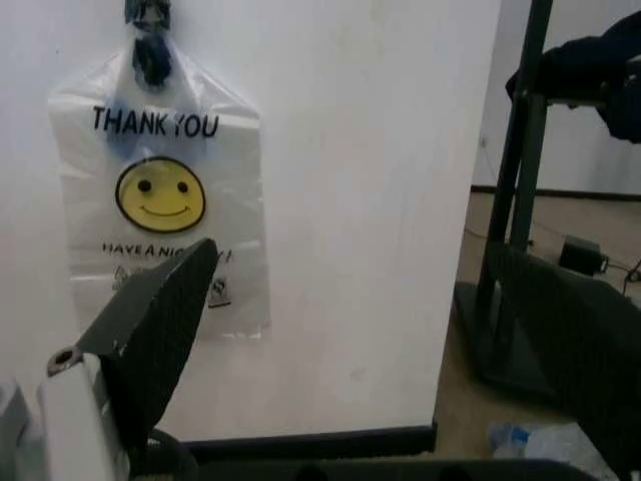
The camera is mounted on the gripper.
[request] Can u tell how long the smiley is
a: 18.2 cm
b: 8.5 cm
c: 12.5 cm
[reply] c
[request] what depth is the smiley at
a: 138.0 cm
b: 47.5 cm
c: 67.7 cm
d: 96.7 cm
[reply] b
[request] From the camera, how far is the bag?
a: 87.7 cm
b: 46.0 cm
[reply] b
